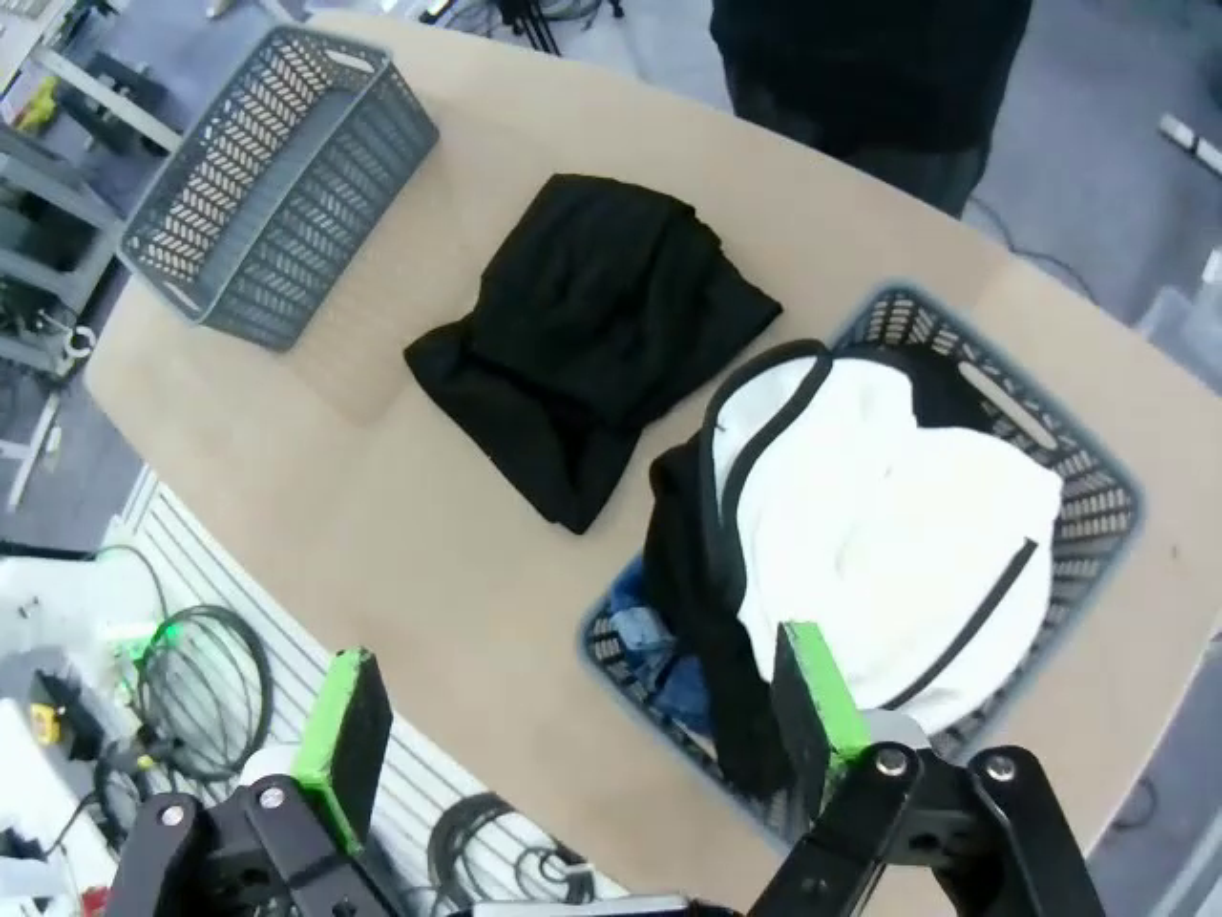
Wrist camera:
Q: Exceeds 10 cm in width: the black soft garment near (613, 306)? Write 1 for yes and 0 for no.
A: 1
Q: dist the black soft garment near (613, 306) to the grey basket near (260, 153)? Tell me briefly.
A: Around 49.3 cm, point to point.
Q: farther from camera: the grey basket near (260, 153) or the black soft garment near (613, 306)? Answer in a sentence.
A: The grey basket sits farther back.
